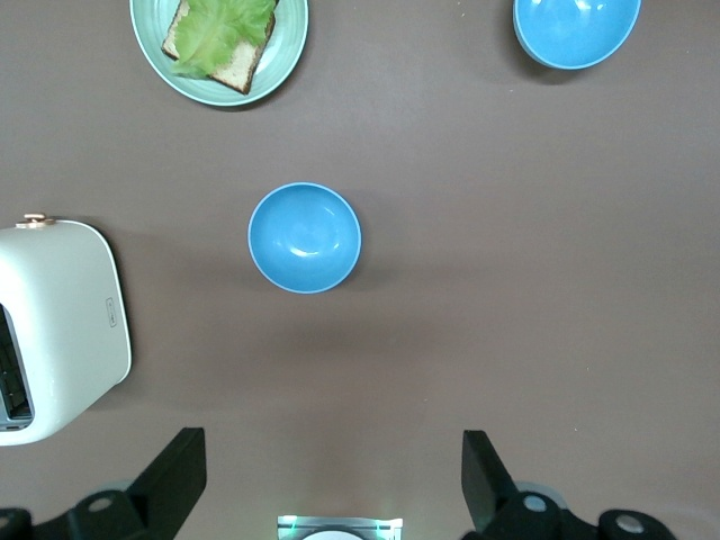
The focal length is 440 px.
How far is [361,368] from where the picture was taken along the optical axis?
0.620 m

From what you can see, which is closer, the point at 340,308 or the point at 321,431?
the point at 340,308

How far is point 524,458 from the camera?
658 millimetres

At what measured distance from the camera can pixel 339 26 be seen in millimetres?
510

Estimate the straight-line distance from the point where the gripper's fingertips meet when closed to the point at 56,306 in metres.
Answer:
0.433

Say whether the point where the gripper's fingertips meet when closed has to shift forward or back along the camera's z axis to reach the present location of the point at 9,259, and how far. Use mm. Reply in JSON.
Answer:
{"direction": "forward", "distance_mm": 260}

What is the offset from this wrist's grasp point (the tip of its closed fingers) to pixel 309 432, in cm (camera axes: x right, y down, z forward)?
(-6.9, 17.2, 48.1)

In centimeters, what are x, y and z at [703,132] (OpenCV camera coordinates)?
(42.4, -17.8, 53.8)

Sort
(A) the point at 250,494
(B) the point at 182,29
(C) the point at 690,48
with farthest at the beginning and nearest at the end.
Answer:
(A) the point at 250,494
(C) the point at 690,48
(B) the point at 182,29

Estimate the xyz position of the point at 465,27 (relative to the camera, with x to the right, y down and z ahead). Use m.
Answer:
(0.120, -0.292, 0.510)

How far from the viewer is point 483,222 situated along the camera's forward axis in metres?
0.568

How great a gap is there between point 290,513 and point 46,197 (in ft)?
1.884

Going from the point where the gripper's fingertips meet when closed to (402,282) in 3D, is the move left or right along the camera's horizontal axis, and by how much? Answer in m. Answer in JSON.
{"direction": "right", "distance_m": 0.062}

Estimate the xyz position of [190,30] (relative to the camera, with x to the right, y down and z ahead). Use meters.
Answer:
(-0.188, -0.265, 0.469)

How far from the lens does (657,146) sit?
544mm

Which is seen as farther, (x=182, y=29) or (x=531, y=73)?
(x=531, y=73)

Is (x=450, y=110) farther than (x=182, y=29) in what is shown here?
Yes

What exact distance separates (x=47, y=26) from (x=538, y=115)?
59.5 centimetres

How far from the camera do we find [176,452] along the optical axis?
0.129 m

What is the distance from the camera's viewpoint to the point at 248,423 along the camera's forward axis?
0.642 metres

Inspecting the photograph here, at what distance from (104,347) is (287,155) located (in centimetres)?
33.1

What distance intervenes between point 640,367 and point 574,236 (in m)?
0.223

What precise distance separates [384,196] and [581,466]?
509 mm

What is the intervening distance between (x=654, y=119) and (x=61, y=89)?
72.9 cm

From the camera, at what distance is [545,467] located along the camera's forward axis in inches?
26.05

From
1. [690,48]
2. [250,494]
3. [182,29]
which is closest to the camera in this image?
[182,29]

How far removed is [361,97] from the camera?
530 millimetres
